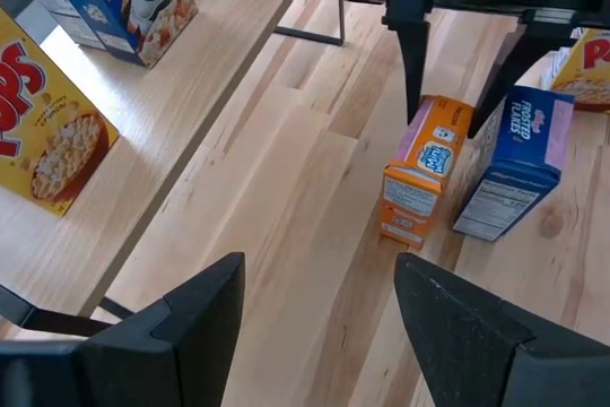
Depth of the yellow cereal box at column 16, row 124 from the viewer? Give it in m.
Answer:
0.198 m
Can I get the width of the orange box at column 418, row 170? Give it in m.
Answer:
0.038 m
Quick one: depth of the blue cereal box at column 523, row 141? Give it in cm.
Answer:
23.6 cm
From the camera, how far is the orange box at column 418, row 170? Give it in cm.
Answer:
23.9 cm
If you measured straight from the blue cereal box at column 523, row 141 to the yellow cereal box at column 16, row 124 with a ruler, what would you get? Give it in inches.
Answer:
11.9 in
